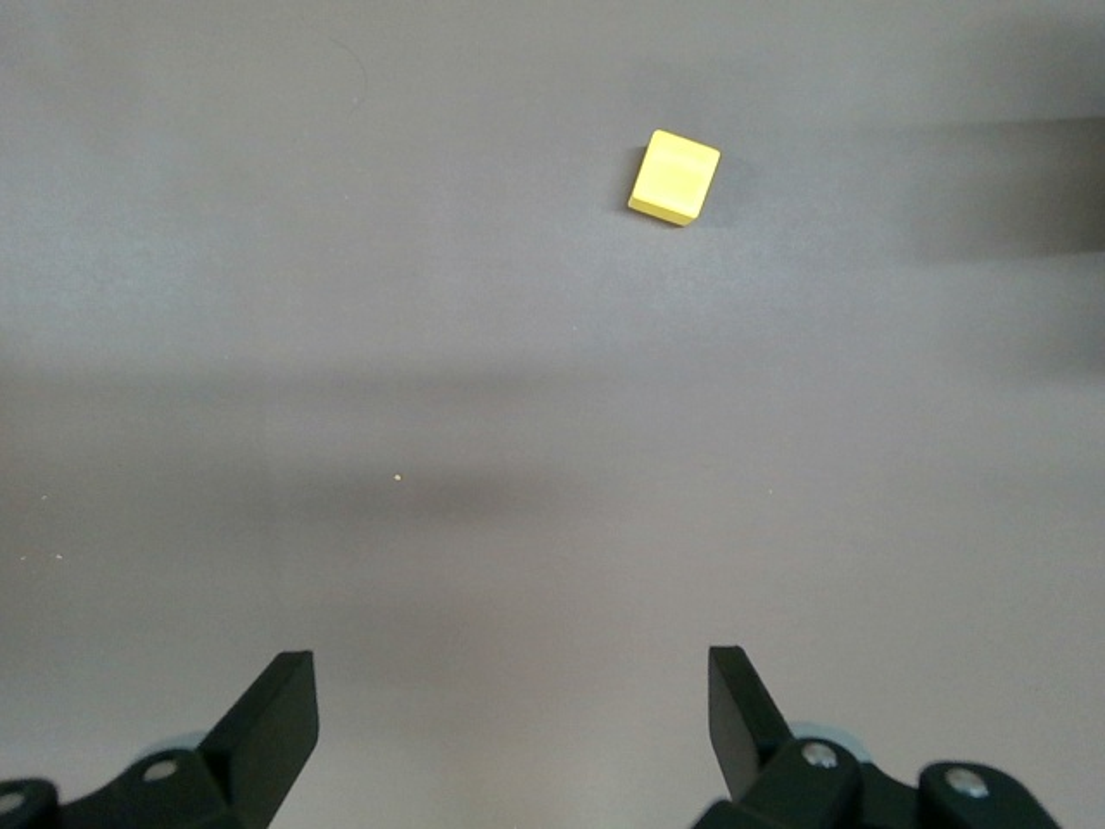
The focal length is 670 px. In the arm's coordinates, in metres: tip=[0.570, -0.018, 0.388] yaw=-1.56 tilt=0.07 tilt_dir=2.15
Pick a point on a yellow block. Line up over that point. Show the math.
Yellow block: pixel (674, 178)
Spot straight below the gripper: (565, 416)
Error right in the image: about 0.081 m
Error up in the image: about 0.180 m
Image right, in the arm's axes = (cos(yaw), sin(yaw)) = (cos(-1.56), sin(-1.56)) = (0.011, -1.000)
Image up, in the arm's axes = (-sin(yaw), cos(yaw)) = (1.000, 0.011)
Move = error right * image right + error up * image up = 0.081 * (0.011, -1.000) + 0.180 * (1.000, 0.011) = (0.181, -0.079) m
Target = tip + move = (0.570, -0.018) + (0.181, -0.079) = (0.751, -0.097) m
Distance to move = sqrt(0.181^2 + (-0.079)^2) = 0.197 m
Already lined up (within 0.02 m)? 0.197 >= 0.02, so no
